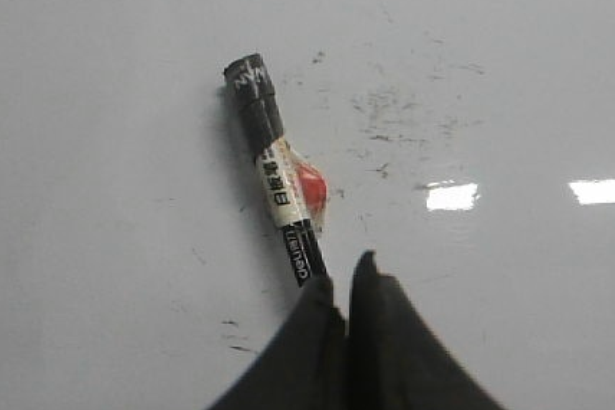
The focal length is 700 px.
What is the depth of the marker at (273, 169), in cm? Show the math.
Real size ≈ 1.7 cm
Edges: (259, 175), (294, 163)
Apparent size = √((294 - 259)² + (175 - 163)²) = 37 px
Depth = focal length · real size / apparent size = 700 · 1.7 / 37 = 32.2 cm
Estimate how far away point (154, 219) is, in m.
0.342
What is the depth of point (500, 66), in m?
0.350
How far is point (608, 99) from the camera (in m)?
0.348
